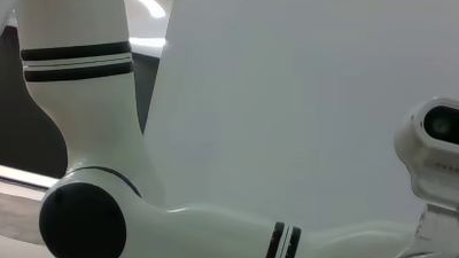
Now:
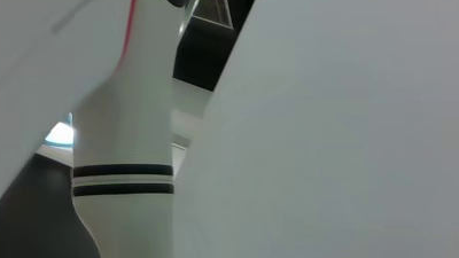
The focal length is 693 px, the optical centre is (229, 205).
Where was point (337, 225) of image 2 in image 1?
[347, 58]
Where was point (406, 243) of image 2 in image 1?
[423, 65]
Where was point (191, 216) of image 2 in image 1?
[191, 77]
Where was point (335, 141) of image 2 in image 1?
out of view
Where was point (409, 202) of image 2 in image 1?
[421, 19]
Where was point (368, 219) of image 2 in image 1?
[380, 46]
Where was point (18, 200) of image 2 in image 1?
[22, 83]
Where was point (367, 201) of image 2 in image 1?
[376, 26]
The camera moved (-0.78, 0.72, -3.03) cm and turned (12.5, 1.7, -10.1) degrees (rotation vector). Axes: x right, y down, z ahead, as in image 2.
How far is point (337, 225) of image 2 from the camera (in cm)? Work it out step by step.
In image 1: (347, 58)
Lens distortion: small
Without the rotation = (347, 58) rotated by (-12.5, -1.7, 10.1) degrees = (334, 231)
Shift in y = 231 − 225 = 6 px, too small to triangulate
Depth by eye ≈ 72.4 cm
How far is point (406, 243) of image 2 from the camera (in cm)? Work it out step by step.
In image 1: (423, 65)
Lens distortion: small
Without the rotation = (423, 65) rotated by (-12.5, -1.7, 10.1) degrees = (406, 251)
Shift in y = 251 − 243 = 8 px, too small to triangulate
Depth by eye ≈ 71.2 cm
